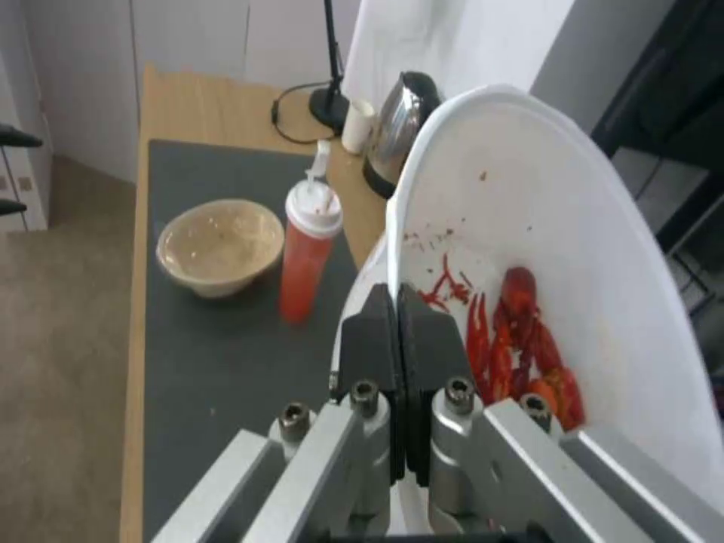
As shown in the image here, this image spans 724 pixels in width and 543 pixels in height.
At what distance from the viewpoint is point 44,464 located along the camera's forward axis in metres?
1.081

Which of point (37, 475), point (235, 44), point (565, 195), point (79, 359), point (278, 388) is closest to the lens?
point (565, 195)

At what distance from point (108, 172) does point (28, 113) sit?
1.298ft

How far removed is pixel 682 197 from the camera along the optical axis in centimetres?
99.9

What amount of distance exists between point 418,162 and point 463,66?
0.815m

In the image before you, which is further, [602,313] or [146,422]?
[146,422]

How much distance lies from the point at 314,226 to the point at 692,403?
43.8cm

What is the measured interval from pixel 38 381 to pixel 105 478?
1.121ft

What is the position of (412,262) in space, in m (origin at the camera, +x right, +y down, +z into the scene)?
(0.027, -0.005, 0.201)

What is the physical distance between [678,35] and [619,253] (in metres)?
0.561

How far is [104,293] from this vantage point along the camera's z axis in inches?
55.06

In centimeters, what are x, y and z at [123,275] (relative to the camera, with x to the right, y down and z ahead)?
(-96.8, 0.3, 146.4)

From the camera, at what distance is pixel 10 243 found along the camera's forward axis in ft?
4.499

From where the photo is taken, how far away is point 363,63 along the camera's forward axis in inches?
53.68

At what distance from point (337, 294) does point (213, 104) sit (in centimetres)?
52.9

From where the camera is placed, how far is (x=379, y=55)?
1244 mm

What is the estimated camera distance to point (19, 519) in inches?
39.47

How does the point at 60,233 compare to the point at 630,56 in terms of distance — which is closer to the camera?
the point at 630,56

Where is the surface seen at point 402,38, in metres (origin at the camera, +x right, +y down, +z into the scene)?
(0.118, -0.542, 1.113)

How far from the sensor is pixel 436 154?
18.5 cm

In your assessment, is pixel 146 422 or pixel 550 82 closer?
pixel 146 422

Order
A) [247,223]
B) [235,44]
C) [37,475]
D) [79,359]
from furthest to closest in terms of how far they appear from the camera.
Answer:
[235,44] → [79,359] → [37,475] → [247,223]

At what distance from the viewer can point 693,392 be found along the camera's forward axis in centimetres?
18.7
